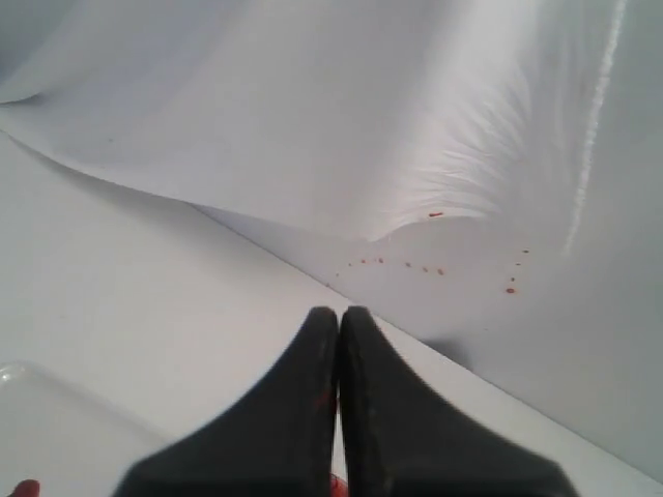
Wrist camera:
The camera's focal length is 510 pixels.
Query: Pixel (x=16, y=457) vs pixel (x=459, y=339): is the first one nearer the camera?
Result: Yes
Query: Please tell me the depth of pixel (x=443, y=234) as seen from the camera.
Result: Looks like 60.3 centimetres.
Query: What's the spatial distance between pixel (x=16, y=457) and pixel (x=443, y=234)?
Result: approx 48.6 centimetres
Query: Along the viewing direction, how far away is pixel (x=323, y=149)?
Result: Estimated at 56.2 centimetres.
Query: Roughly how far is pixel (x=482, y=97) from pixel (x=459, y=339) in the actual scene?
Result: It's about 33.0 centimetres.
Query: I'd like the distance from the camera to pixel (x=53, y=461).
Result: Approximately 47.3 centimetres.
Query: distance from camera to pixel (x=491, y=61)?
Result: About 45.6 centimetres from the camera.
